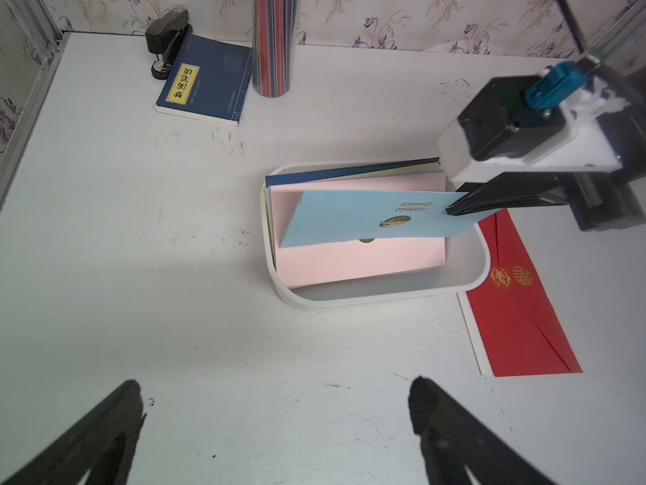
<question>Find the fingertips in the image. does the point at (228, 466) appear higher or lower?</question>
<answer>Lower.</answer>
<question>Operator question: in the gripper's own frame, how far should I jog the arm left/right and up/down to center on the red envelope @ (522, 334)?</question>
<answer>Right by 28.8 cm; down by 15.4 cm.</answer>
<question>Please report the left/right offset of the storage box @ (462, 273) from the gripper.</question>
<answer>Right by 20.7 cm.</answer>
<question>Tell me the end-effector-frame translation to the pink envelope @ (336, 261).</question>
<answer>Right by 6.1 cm; down by 7.1 cm; forward by 19.9 cm.</answer>
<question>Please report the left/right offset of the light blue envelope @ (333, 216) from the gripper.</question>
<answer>Right by 4.5 cm.</answer>
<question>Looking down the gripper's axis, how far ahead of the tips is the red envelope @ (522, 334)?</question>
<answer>17.9 cm.</answer>
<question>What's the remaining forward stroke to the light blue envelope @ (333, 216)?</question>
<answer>16.0 cm.</answer>
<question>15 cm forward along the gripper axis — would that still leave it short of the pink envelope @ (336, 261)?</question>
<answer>Yep.</answer>
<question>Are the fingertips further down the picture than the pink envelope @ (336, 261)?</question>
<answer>Yep.</answer>
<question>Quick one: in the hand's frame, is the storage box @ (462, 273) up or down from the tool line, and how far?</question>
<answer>Down by 8.6 cm.</answer>
